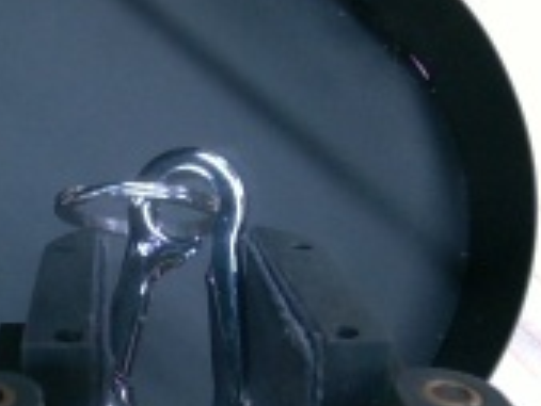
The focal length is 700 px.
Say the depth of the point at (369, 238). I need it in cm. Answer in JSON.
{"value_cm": 19.5}

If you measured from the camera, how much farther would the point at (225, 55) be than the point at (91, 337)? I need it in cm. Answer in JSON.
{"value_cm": 12.0}

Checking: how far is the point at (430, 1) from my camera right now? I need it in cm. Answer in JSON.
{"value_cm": 18.7}

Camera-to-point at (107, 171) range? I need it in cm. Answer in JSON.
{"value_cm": 18.4}

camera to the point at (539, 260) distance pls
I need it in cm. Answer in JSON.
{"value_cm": 20.7}

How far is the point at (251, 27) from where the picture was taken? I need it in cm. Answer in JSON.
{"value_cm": 19.8}

